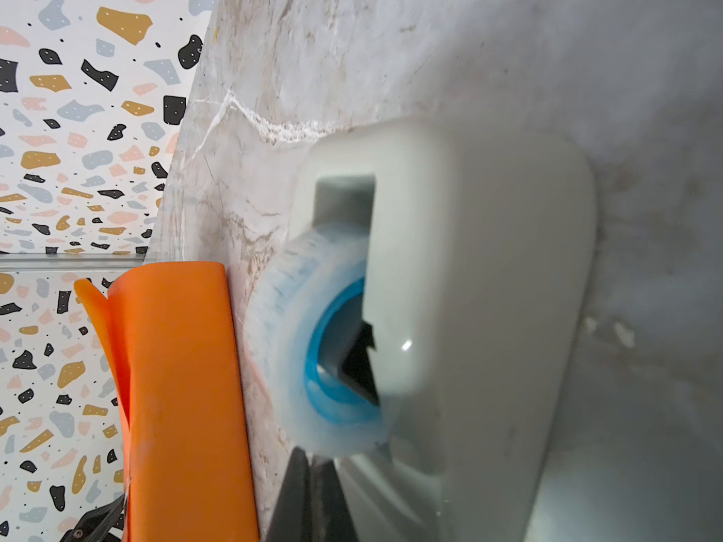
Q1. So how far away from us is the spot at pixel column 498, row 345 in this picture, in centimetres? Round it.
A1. 7cm

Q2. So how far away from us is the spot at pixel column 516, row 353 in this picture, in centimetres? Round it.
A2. 8cm

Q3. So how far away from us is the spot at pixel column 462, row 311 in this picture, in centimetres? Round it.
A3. 6cm

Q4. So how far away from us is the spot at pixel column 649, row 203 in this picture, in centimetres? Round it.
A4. 8cm

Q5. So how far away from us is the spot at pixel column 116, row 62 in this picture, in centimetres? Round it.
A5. 39cm

